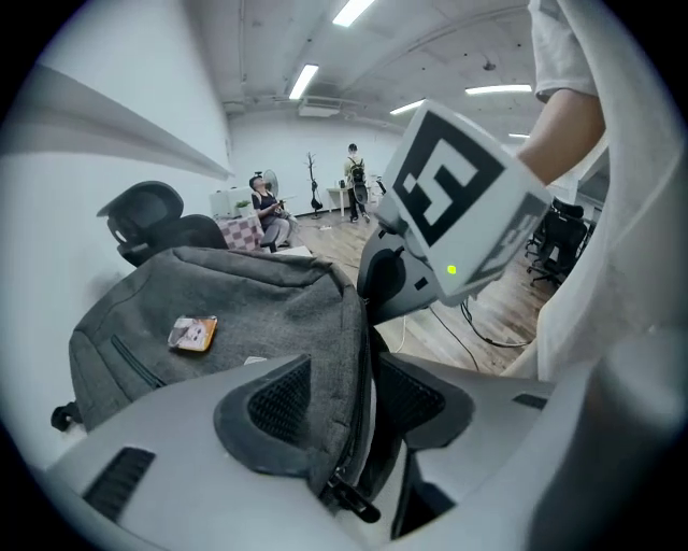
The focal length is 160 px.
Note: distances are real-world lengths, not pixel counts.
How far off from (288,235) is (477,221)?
219.8 centimetres

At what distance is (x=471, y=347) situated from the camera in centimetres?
89.3

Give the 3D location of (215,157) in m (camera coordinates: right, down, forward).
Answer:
(-1.863, -1.695, 1.665)

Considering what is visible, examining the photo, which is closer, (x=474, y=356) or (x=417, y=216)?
(x=417, y=216)

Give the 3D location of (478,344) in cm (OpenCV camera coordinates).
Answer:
(94.6, 49.5, 89.6)

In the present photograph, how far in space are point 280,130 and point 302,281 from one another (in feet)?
15.81

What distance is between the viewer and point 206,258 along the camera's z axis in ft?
0.70

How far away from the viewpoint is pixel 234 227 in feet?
4.11

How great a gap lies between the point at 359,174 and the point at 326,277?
332.8cm

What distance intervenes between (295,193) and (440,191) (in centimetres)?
453.6

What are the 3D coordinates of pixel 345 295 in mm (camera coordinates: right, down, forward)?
(1, 21, 164)

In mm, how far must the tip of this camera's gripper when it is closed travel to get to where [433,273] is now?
80

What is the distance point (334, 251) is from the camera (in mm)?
2299

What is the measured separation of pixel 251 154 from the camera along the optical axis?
3047 millimetres

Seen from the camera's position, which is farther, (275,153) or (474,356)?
(275,153)

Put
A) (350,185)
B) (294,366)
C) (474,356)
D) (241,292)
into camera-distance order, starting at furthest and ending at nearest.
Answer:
1. (350,185)
2. (474,356)
3. (241,292)
4. (294,366)

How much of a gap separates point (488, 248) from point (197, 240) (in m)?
0.62

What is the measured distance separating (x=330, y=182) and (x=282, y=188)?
1.33 metres

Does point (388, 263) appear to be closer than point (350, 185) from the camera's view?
Yes

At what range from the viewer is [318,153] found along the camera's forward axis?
12.036ft

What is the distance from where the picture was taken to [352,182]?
2994 millimetres

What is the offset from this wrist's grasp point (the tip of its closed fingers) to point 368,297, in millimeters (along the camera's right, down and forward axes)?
(18, -28, 67)

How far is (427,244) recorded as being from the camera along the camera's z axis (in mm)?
83

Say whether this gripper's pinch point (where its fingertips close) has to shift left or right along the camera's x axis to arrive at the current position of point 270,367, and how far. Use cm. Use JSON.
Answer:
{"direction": "left", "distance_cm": 4.4}

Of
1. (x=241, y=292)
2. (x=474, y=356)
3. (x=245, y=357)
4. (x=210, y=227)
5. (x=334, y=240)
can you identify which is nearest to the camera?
(x=245, y=357)

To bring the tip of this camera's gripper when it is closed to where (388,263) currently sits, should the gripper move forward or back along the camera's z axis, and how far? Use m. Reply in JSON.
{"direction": "forward", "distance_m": 0.044}

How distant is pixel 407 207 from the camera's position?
9.0 centimetres
